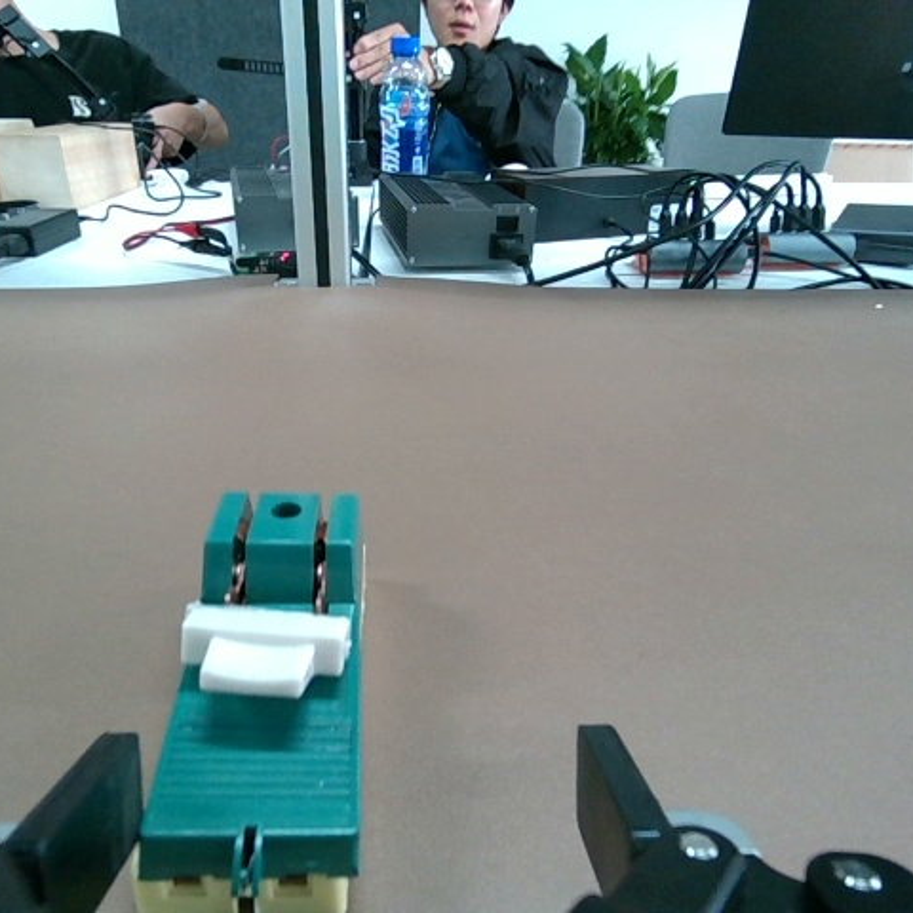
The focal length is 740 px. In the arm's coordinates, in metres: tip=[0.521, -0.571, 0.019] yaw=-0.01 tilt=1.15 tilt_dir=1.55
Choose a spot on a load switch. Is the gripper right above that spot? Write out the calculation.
Load switch: pixel (263, 742)
Spot straight below the gripper: (364, 743)
Offset right in the image ~ -0.022 m
Offset up in the image ~ -0.004 m
Image right, in the arm's axes = (cos(yaw), sin(yaw)) = (cos(-0.01), sin(-0.01)) = (1.000, -0.010)
Image up, in the arm's axes = (-sin(yaw), cos(yaw)) = (0.010, 1.000)
Move = offset right * image right + offset up * image up = -0.022 * (1.000, -0.010) + (-0.004) * (0.010, 1.000) = (-0.022, -0.004) m
Target = tip + move = (0.521, -0.571) + (-0.022, -0.004) = (0.499, -0.575) m
Length of the move = sqrt((-0.022)**2 + (-0.004)**2) = 0.022 m
Lined up (within 0.02 m)? 0.022 >= 0.02, so no
